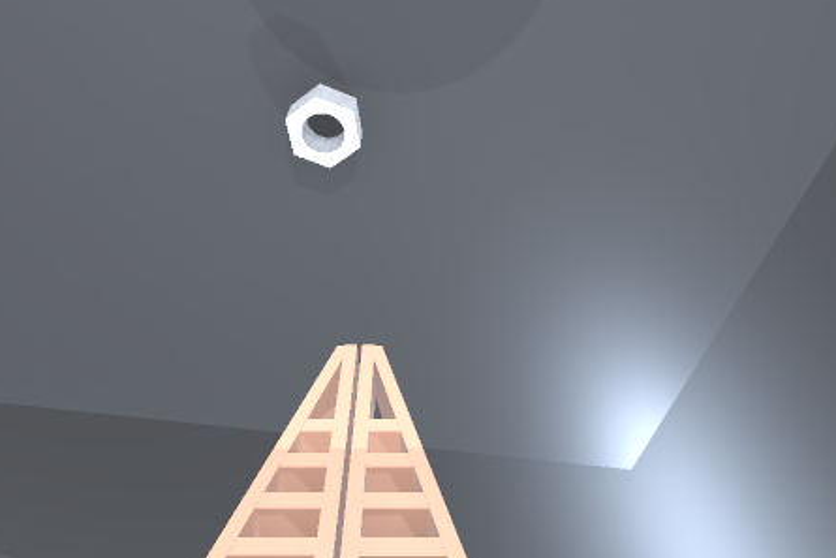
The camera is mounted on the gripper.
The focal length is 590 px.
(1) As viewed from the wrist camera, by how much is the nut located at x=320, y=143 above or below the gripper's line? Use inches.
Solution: up by 0.9in
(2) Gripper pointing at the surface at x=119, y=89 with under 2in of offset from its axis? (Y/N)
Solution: N
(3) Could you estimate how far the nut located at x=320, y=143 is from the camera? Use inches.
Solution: 6.8in
